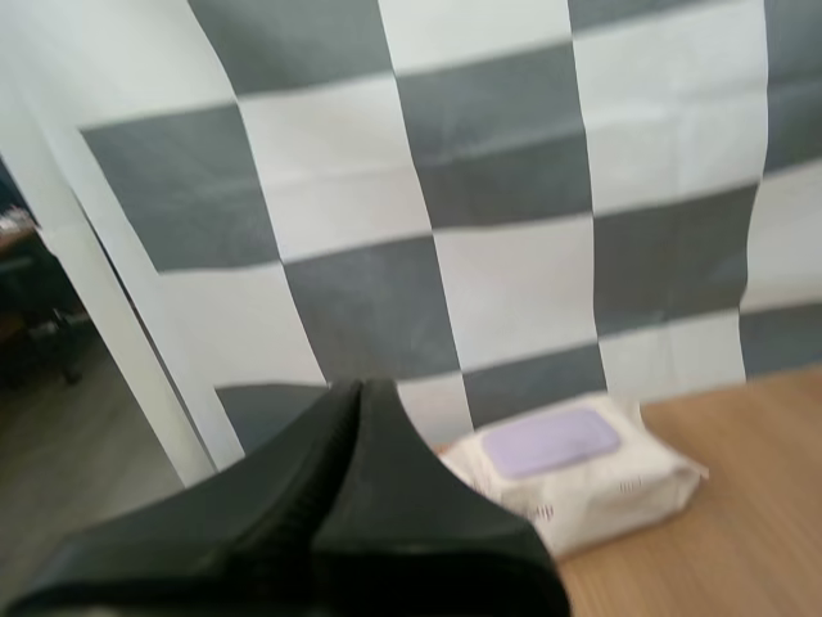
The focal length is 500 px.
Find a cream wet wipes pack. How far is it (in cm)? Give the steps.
Position in the image: (578, 465)
Edges: (553, 405), (600, 540)
Span in the image = √((600 - 553)² + (540 - 405)²) = 143 px
Actual span ≈ 12.3 cm
Depth = focal length · actual span / span in the image = 500 · 12.3 / 143 = 43.0 cm
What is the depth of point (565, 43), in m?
0.414
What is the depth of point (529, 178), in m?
0.455
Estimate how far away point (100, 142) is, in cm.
44.6
